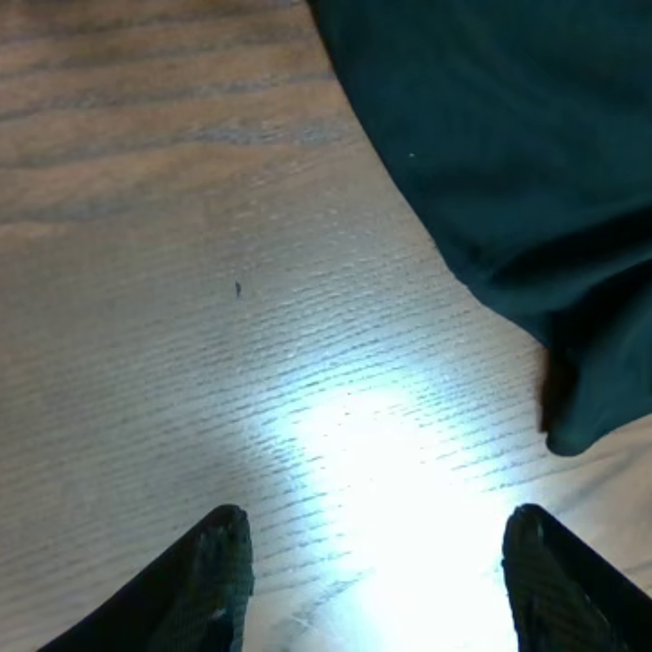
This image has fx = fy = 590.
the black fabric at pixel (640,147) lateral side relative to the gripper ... right
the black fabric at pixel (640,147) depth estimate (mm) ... 246
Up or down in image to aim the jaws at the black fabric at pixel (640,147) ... up
